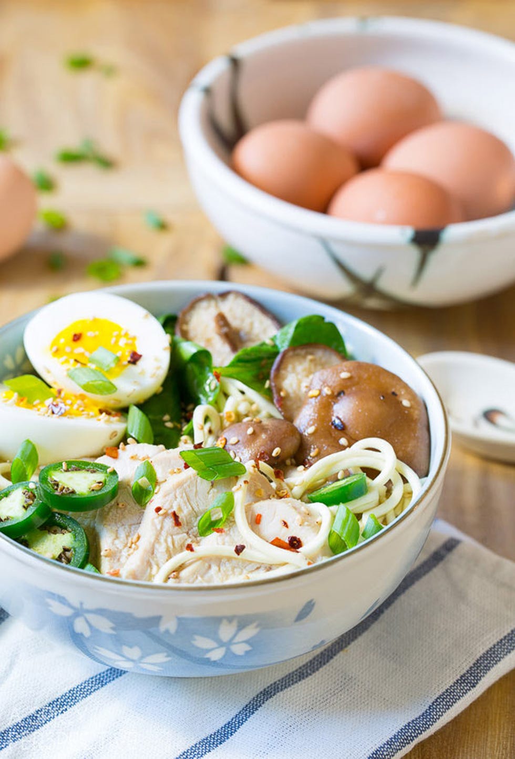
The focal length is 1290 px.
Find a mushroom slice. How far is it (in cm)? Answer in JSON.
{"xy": [363, 414], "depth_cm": 43.6}
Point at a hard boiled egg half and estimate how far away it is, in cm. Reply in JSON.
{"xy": [99, 349], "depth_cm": 45.9}
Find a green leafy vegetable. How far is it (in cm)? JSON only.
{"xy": [195, 372], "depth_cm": 46.8}
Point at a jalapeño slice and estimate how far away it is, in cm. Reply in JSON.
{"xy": [78, 485], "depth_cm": 40.2}
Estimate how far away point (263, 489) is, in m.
0.412
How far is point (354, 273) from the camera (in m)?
0.553
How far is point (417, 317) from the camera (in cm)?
60.4
